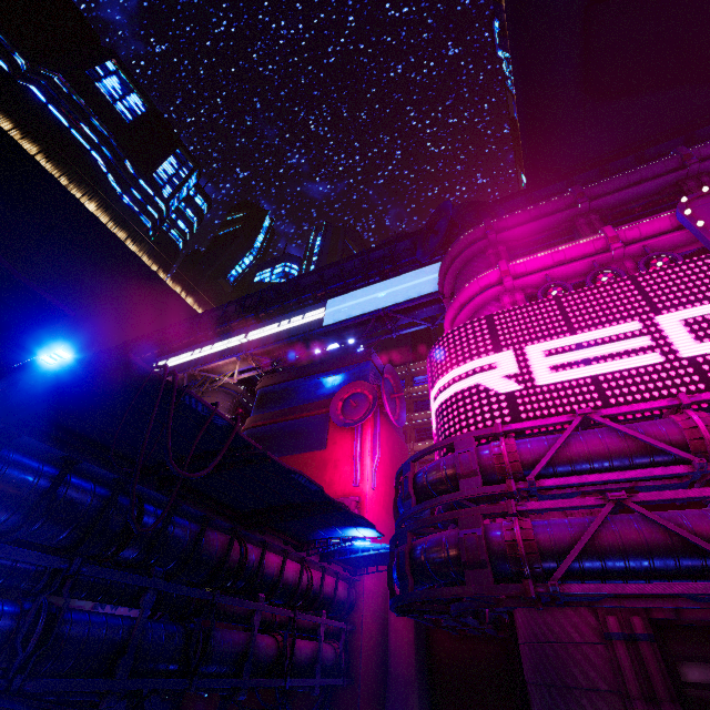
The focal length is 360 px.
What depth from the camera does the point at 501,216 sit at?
22.5 meters

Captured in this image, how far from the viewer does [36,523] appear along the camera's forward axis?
339 inches

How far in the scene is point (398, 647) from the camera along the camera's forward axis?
63.6 ft

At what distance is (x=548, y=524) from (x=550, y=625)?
432 cm

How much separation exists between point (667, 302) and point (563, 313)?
3.44 meters

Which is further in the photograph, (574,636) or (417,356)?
(417,356)

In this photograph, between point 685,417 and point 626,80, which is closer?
point 685,417

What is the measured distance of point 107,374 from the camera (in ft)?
23.2

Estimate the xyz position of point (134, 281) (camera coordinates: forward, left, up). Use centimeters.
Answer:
(7981, 4951, 1659)

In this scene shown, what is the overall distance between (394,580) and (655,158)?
35.9 metres

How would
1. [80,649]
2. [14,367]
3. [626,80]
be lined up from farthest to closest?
[626,80]
[80,649]
[14,367]

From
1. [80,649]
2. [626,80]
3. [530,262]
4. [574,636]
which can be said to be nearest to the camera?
[80,649]

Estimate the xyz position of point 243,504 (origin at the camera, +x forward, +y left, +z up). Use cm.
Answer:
(1298, 408, -546)

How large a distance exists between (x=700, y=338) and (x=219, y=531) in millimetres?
18730

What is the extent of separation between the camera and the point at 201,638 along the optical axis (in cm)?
1141

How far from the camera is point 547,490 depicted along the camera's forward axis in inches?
428

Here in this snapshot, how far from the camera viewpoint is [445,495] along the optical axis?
38.7 ft

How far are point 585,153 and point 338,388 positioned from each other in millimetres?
46343

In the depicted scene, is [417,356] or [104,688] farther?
[417,356]

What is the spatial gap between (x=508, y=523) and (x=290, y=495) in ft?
22.6

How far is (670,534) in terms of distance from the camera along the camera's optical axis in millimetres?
8336

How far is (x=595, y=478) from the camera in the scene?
9844mm

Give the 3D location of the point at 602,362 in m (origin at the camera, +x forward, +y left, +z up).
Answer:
(13.20, -9.22, -0.27)
